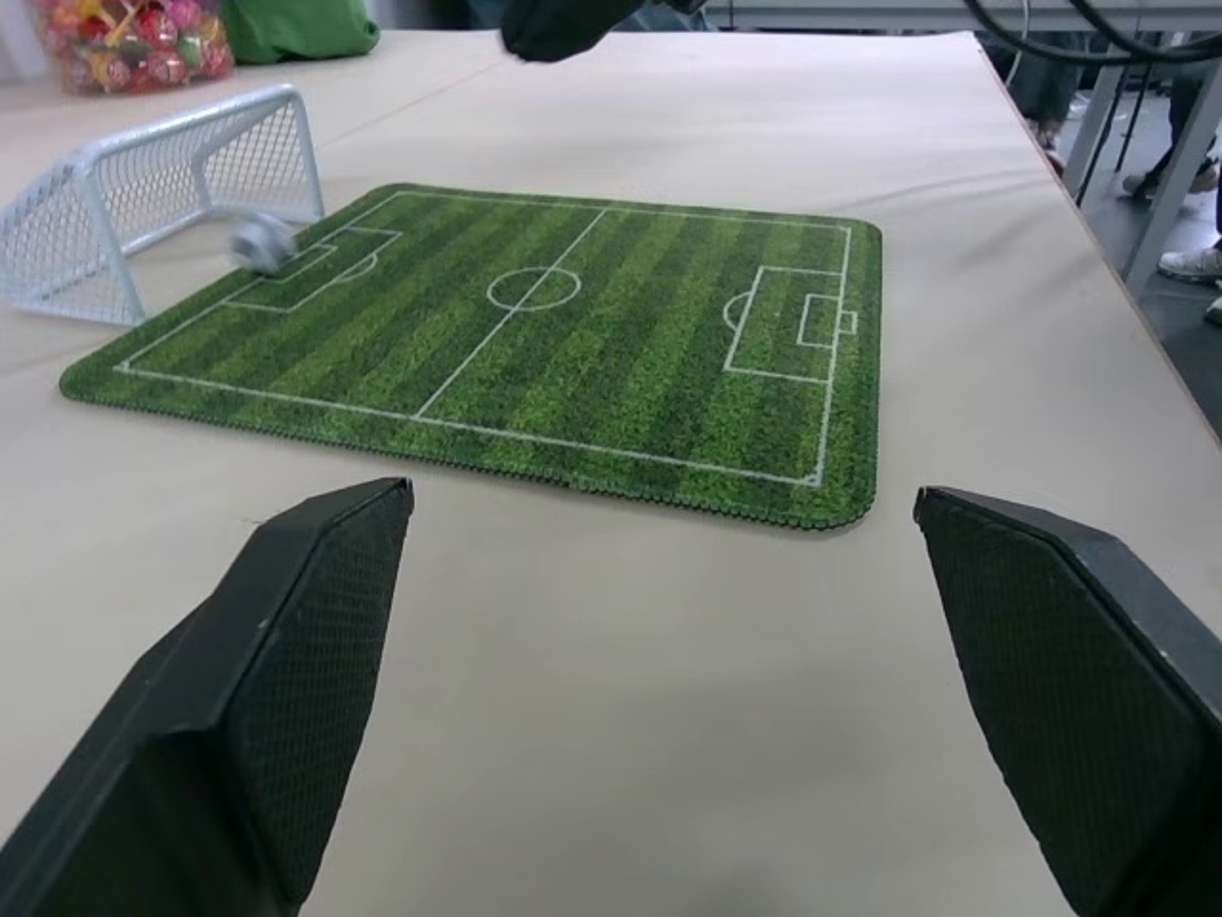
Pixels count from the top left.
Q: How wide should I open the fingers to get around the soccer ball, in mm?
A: I'd estimate 23 millimeters.
